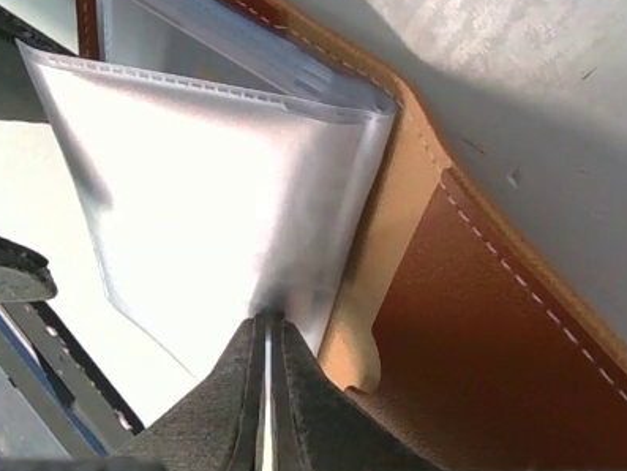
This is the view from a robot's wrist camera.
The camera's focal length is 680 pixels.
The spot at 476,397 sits 126 mm from the camera.
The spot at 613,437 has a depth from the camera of 111 mm.
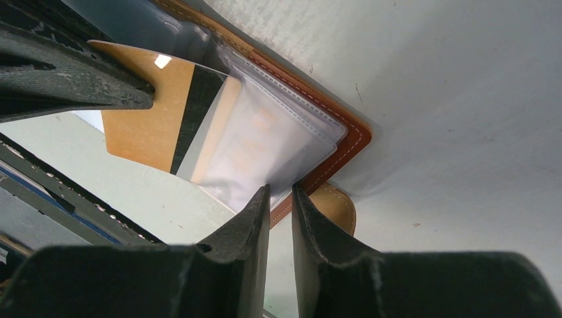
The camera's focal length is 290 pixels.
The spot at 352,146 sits 118 mm from the camera.
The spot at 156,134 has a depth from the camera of 138 mm.
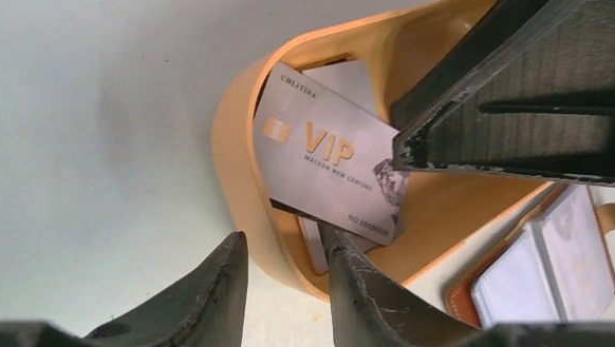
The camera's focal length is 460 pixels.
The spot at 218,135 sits 164 mm from the camera.
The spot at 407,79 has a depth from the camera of 231 mm.
